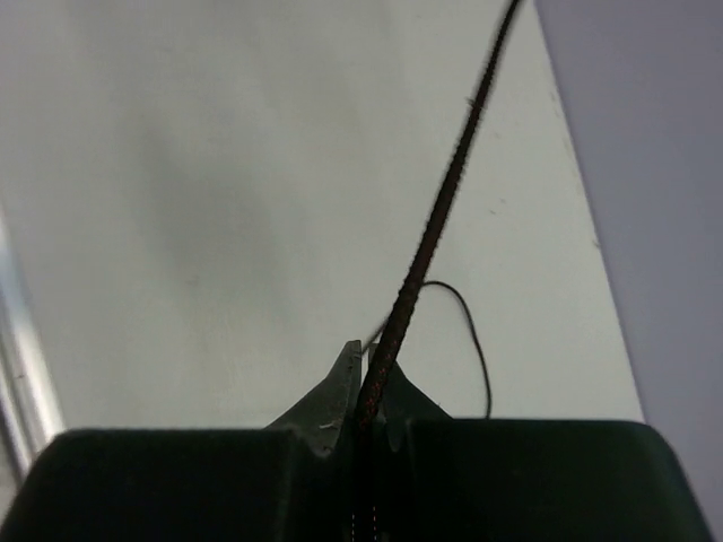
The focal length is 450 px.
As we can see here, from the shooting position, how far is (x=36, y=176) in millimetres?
336

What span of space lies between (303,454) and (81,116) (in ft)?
1.358

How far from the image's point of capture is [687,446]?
65.2 centimetres

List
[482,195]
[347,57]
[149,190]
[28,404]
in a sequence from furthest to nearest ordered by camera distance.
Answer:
[482,195], [347,57], [149,190], [28,404]

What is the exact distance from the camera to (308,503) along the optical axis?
4.3 centimetres

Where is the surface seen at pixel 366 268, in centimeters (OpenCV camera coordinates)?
(0.0, -0.7, 47.9)

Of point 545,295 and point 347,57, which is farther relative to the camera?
point 545,295

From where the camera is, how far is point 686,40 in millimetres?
535

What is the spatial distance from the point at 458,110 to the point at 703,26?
294 millimetres

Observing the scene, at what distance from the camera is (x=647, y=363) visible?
0.670m

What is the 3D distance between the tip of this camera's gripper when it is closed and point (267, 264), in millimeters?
292

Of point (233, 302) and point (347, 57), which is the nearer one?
point (233, 302)

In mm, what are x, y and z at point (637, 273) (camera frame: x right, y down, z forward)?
(400, -1, 651)

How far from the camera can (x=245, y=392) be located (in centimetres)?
40.1

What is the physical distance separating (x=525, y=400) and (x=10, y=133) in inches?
23.63

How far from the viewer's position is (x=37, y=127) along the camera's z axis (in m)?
0.339

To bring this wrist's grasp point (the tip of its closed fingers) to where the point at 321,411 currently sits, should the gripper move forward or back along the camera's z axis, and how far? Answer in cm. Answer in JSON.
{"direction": "back", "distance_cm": 6.5}

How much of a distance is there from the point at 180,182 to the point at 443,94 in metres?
0.348

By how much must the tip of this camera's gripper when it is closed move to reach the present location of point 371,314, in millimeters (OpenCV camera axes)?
(6, 20, 327)

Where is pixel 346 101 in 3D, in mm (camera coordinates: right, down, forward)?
(-23, -191, 488)

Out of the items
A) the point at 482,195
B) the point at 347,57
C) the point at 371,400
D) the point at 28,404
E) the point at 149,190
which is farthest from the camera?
the point at 482,195

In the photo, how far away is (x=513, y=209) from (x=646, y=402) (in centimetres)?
38.3

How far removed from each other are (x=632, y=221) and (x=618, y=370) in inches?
9.07

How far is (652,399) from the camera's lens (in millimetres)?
678

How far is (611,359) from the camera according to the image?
0.678 m

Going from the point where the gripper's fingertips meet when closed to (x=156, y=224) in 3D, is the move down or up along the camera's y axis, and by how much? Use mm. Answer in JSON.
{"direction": "up", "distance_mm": 66}

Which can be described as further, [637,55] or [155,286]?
[637,55]
